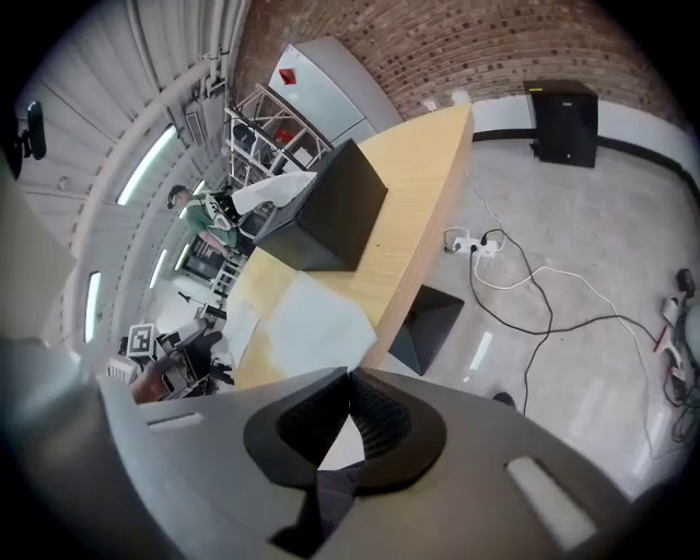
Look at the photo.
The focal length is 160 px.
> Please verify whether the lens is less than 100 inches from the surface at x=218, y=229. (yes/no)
Yes
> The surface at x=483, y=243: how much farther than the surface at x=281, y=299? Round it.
Around 17 inches
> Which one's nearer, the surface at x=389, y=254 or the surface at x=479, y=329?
The surface at x=389, y=254
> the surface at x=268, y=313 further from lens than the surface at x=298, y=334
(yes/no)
Yes
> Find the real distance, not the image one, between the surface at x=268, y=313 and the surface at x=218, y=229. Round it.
Around 66 inches
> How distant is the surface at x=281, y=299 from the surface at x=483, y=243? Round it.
Around 34 inches
